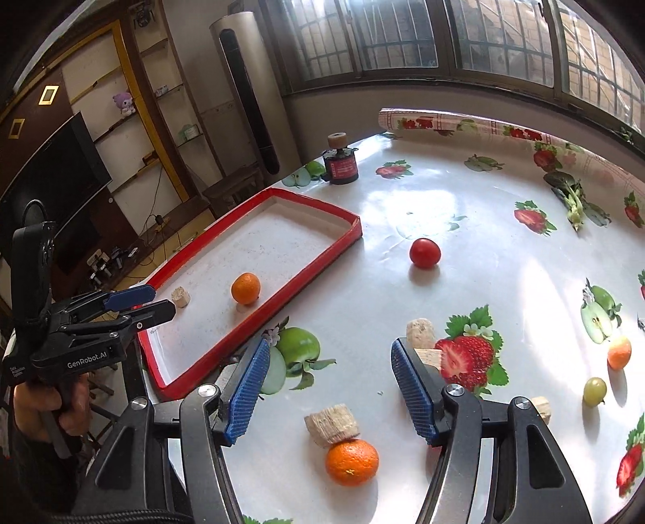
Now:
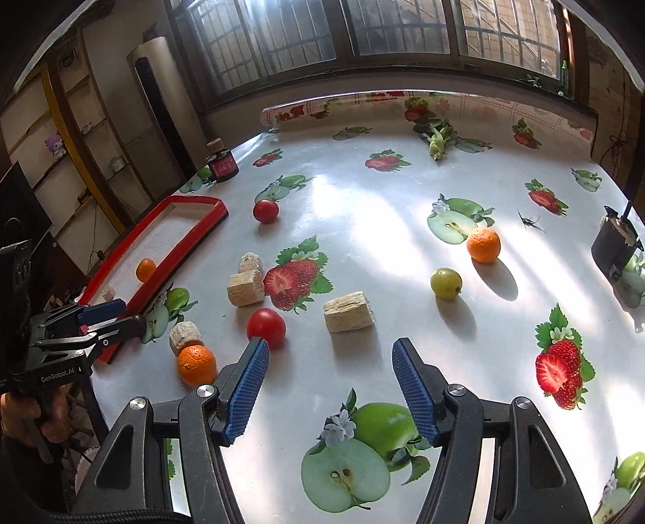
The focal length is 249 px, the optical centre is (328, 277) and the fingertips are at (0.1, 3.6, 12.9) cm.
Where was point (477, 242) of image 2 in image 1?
[620, 353]
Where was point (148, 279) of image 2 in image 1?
[257, 309]
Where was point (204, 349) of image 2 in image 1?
[372, 451]
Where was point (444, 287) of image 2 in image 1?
[595, 398]
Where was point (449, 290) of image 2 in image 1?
[597, 401]
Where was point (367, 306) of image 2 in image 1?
[550, 416]
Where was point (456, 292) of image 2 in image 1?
[600, 402]
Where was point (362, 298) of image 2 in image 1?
[548, 408]
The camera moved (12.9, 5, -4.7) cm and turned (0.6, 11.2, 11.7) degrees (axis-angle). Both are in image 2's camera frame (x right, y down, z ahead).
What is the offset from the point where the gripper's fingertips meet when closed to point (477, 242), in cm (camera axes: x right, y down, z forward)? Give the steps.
In image 1: (620, 353)
Lens distortion: too large to triangulate
Estimated depth ≈ 19.6 cm
Right of the camera ≈ 13.5 cm
Down from the camera ≈ -3.2 cm
From the fingertips = (right, down, depth) − fingertips = (13.5, -3.2, 19.6) − (0.1, 3.6, 12.9) = (13.4, -6.8, 6.7) cm
Between the fingers? no
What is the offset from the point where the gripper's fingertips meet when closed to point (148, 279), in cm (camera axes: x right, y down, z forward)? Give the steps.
In image 1: (257, 309)
Lens distortion: too large to triangulate
Estimated depth ≈ 25.9 cm
Right of the camera ≈ -23.2 cm
Down from the camera ≈ 0.2 cm
From the fingertips = (right, down, depth) − fingertips = (-23.2, 0.2, 25.9) − (0.1, 3.6, 12.9) = (-23.3, -3.4, 13.0) cm
Between the fingers? no
